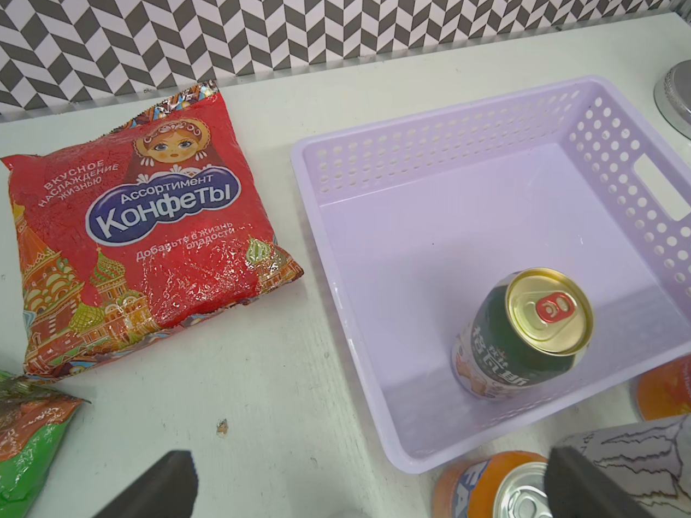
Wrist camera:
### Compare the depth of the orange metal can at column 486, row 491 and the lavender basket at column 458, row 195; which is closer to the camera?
The orange metal can

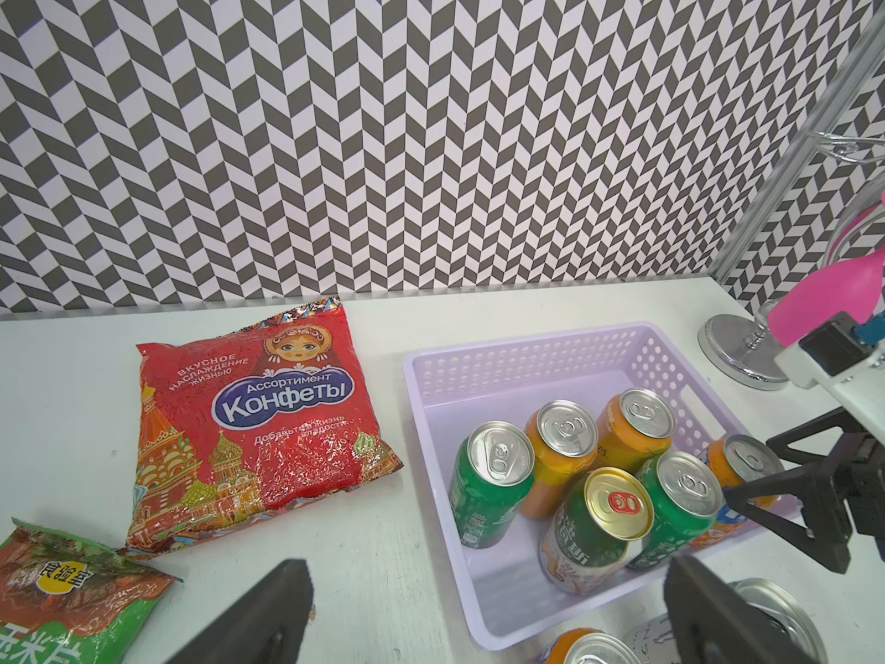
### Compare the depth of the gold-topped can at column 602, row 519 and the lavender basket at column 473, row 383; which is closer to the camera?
The gold-topped can

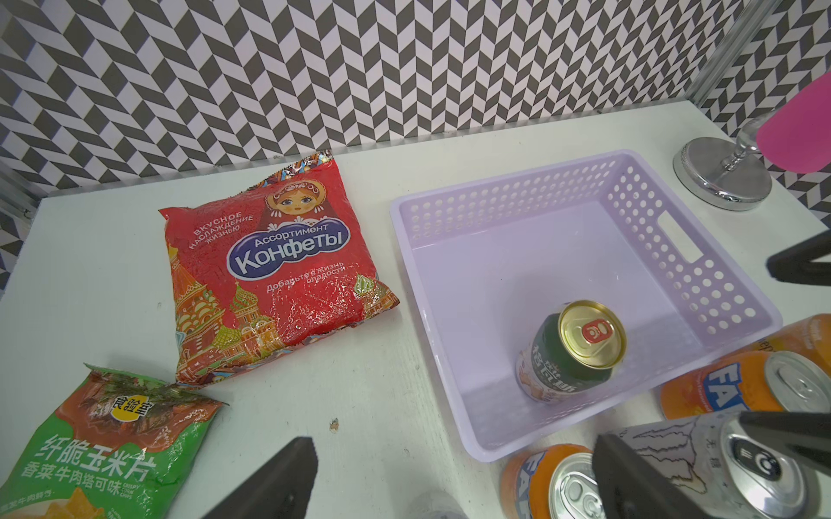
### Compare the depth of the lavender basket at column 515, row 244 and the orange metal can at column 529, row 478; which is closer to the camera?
The orange metal can

